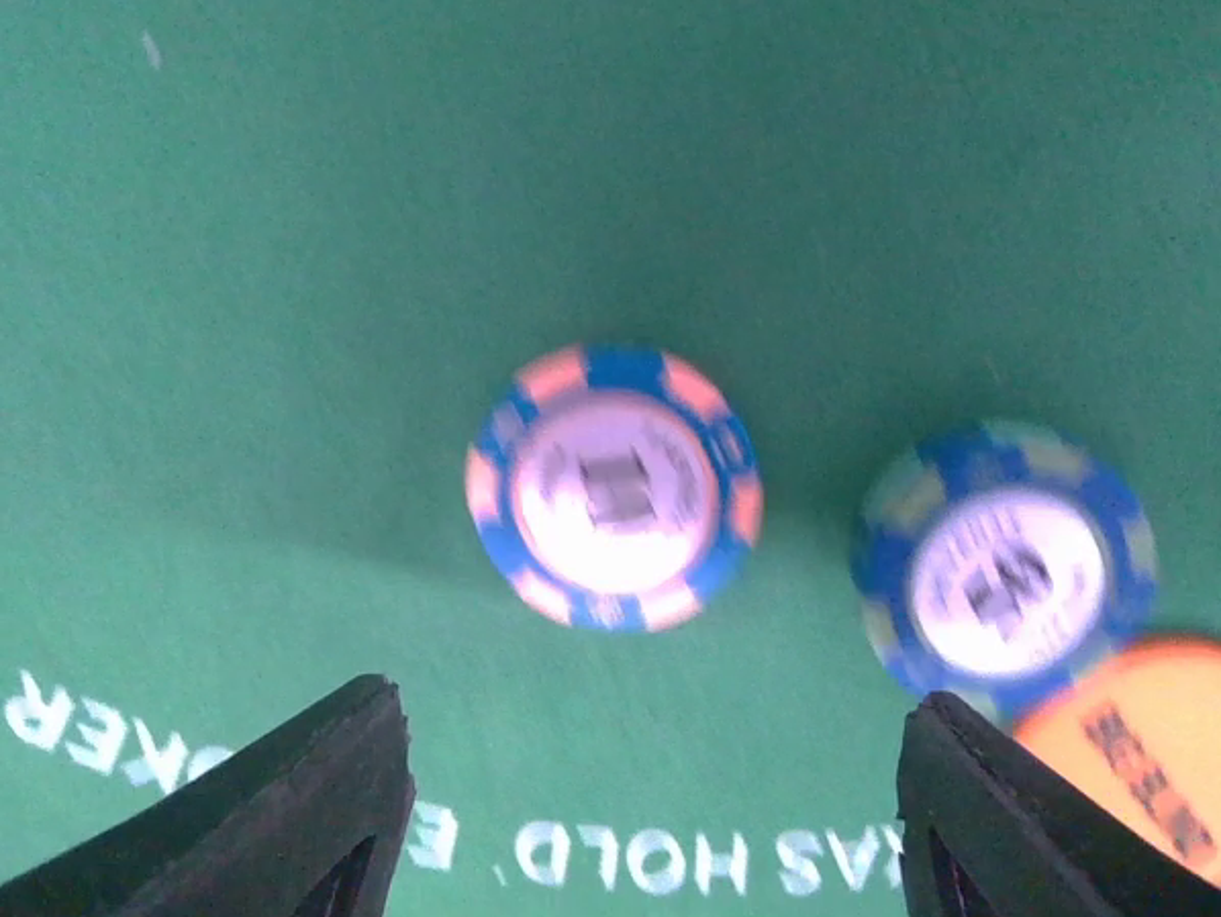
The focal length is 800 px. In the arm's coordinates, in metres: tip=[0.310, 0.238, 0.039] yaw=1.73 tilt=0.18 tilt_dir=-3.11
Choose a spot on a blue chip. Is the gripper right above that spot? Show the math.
Blue chip: pixel (1005, 552)
Going straight down, the gripper lands at: (660, 629)
Gap right in the picture: about 0.046 m
Gap up in the picture: about 0.017 m
Picture right, in the arm's axes = (cos(yaw), sin(yaw)) = (cos(1.73), sin(1.73)) = (-0.159, 0.987)
Picture up, in the arm's axes = (-sin(yaw), cos(yaw)) = (-0.987, -0.159)
Move = gap right * picture right + gap up * picture up = 0.046 * (-0.159, 0.987) + 0.017 * (-0.987, -0.159) = (-0.024, 0.043) m
Target = tip + move = (0.310, 0.238) + (-0.024, 0.043) = (0.286, 0.281) m
Distance to move = sqrt((-0.024)^2 + 0.043^2) = 0.049 m
Lined up (within 0.02 m)? 0.049 >= 0.02, so no
